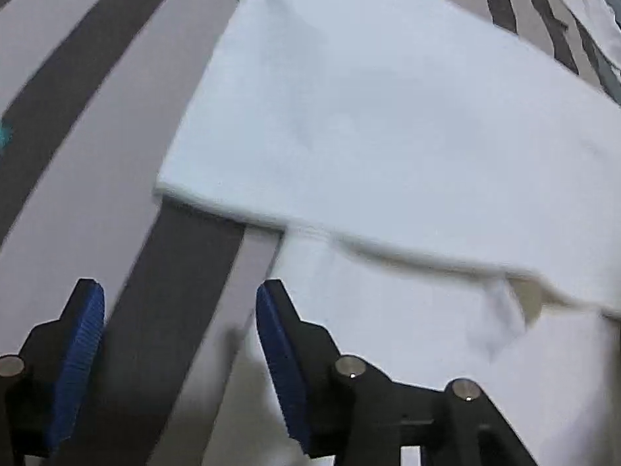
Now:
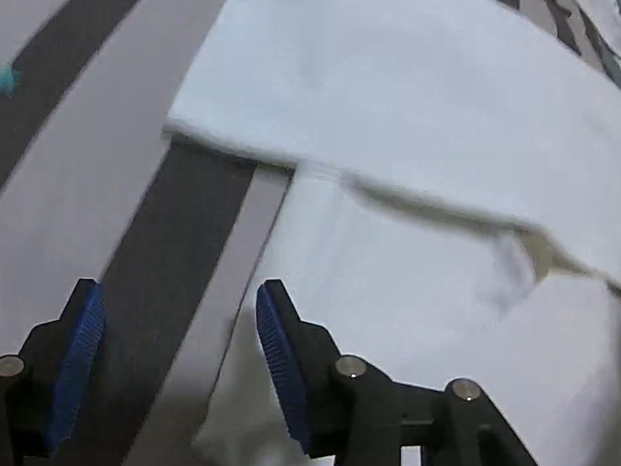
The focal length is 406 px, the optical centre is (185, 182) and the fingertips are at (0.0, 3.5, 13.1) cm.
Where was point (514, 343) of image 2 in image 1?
[507, 381]
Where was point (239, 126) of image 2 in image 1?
[230, 186]
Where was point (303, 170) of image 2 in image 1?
[293, 231]
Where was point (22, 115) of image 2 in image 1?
[13, 175]
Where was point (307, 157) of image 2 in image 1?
[296, 218]
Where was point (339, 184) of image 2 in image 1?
[330, 244]
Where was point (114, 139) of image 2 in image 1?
[106, 201]
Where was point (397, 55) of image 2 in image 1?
[391, 95]
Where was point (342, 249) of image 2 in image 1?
[332, 308]
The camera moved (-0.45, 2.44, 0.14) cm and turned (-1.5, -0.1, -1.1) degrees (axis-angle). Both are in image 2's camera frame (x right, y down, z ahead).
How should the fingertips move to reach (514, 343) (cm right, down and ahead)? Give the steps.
Match in image 1: (507, 381)
Lens distortion: too large to triangulate
Depth: about 15.5 cm
Right of the camera: about 18.2 cm
Down from the camera: about 8.9 cm
From the fingertips = (right, down, depth) - fingertips = (18.2, 8.9, 15.5) - (0.0, 3.5, 13.1) = (18.2, 5.4, 2.4) cm
Would the fingertips close on that exact spot? no
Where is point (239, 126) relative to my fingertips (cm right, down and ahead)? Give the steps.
Match in image 1: (230, 186)
Lens distortion: small
Without the rotation = (230, 186) rotated by (1.5, 0.1, 1.1) degrees = (231, 176)
Shift in y = 176 - 126 = 50 px
Pixels from centre = 176 - 182 = -6 px
Depth = (focal length * move down - pixels from centre * move ahead) / shift = (406 * 2.44 - (-6) * 0.14) / 50 = (990.64 - (-0.84)) / 50 = 991.48 / 50 = 19.8 cm
Right of the camera = (x - centre x) * depth / focal length = (239 - 185) * 19.8 / 406 = 2.6 cm
Down from the camera = (y - centre y) * depth / focal length = (126 - 182) * 19.8 / 406 = -2.7 cm
From the fingertips = (right, down, depth) - fingertips = (2.6, -2.7, 19.8) - (0.0, 3.5, 13.1) = (2.6, -6.2, 6.7) cm
Would the fingertips close on that exact spot? no
